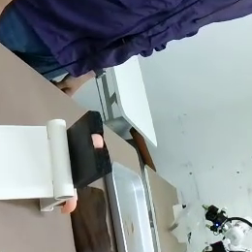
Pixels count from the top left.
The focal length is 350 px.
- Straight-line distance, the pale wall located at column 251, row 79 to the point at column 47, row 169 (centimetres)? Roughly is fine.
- 327 centimeters
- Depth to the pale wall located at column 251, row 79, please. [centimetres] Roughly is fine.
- 337 centimeters
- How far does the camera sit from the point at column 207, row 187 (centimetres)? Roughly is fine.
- 376 centimeters
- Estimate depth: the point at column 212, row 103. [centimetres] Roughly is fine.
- 379 centimeters
